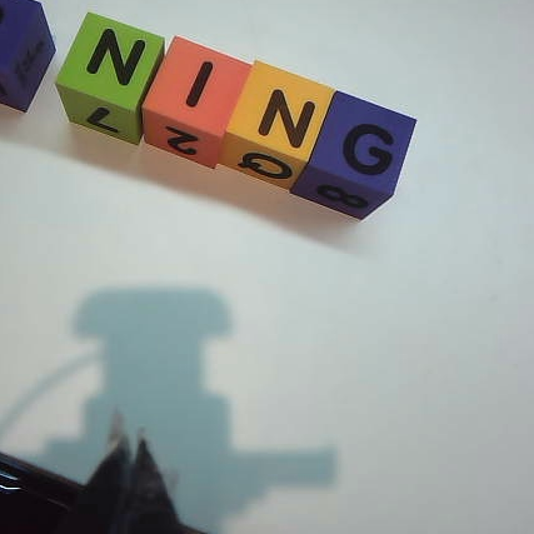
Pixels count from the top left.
Fingertips to the green cube at (115, 58): how far? Round it.
=> I'd put it at 11in.
Straight-line distance, gripper fingertips to the orange block at (198, 83)? Round it.
=> The fingertips are 11in from the orange block at (198, 83).
